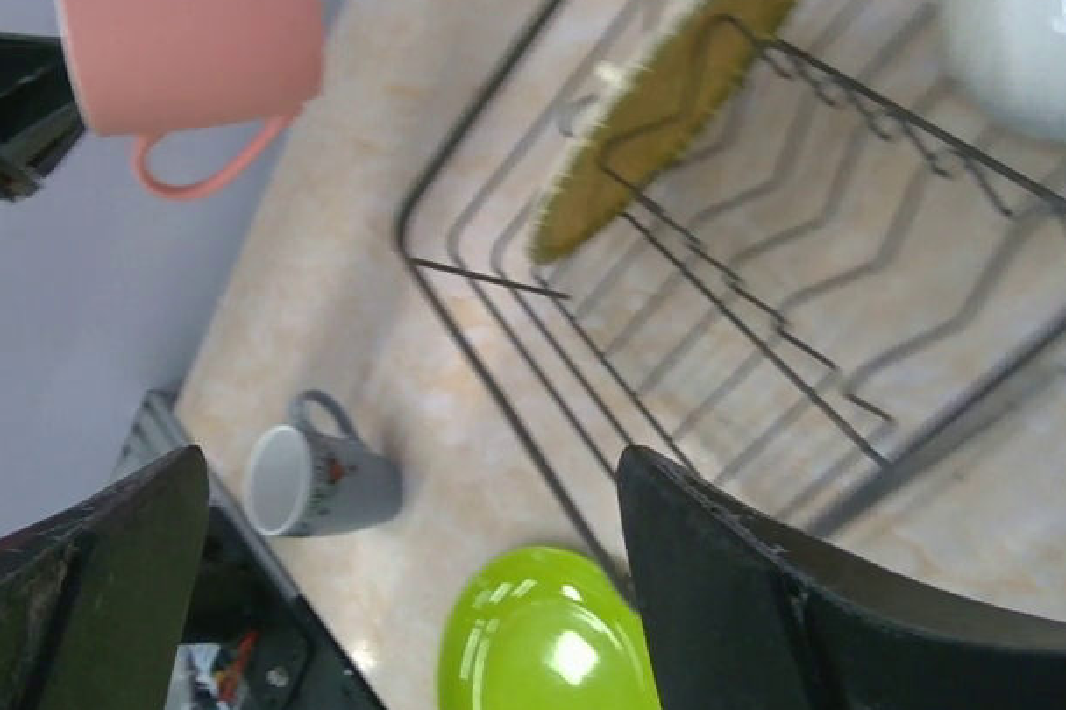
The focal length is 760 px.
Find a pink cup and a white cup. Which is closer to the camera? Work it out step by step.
Pink cup: at (193, 28), depth ≈ 30.6 cm
White cup: at (321, 488), depth ≈ 45.8 cm
Depths: 30.6 < 45.8
Answer: pink cup
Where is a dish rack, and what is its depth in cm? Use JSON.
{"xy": [868, 272], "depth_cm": 33.5}
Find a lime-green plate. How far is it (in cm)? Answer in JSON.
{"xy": [549, 703], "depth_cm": 39.7}
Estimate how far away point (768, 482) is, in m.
0.347
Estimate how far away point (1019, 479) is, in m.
0.283
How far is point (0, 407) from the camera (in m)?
0.747
